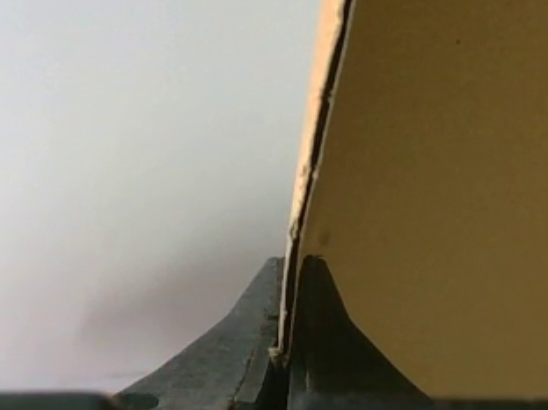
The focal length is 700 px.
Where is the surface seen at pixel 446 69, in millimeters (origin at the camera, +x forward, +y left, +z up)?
(133, -34, 26)

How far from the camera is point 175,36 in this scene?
1.876 feet

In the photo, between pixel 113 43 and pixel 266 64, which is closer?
pixel 113 43

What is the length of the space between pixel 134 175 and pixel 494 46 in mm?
578

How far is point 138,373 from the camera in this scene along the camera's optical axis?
0.966 m

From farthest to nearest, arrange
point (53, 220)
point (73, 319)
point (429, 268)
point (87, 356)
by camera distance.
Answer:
point (87, 356), point (73, 319), point (53, 220), point (429, 268)

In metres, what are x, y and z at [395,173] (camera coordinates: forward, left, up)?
(0.147, -0.026, 0.007)

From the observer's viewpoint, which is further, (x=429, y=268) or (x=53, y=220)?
(x=53, y=220)

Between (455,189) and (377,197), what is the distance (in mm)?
20

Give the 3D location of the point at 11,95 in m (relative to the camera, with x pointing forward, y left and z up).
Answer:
(0.582, 0.215, 0.090)

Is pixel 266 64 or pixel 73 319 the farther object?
pixel 73 319

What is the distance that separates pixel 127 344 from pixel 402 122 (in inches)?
32.25

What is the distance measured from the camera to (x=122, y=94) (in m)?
0.606

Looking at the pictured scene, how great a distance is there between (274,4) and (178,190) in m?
0.229

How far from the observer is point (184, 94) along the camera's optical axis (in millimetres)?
619

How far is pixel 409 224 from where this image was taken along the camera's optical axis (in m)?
0.159

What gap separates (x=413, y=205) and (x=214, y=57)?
46.6cm

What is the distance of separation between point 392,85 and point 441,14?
16 millimetres

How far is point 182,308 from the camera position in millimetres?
872

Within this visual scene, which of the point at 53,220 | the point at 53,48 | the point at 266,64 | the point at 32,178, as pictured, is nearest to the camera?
the point at 53,48

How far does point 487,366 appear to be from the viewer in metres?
0.214

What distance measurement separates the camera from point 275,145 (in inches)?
27.16

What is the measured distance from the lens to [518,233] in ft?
0.569
